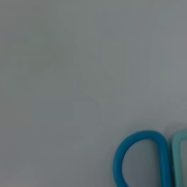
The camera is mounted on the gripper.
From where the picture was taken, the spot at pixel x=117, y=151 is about 20.0 cm away.
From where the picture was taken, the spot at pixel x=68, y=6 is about 21.7 cm away.
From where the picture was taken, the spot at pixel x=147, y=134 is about 19.9 cm away.
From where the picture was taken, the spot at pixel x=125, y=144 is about 20.0 cm away.
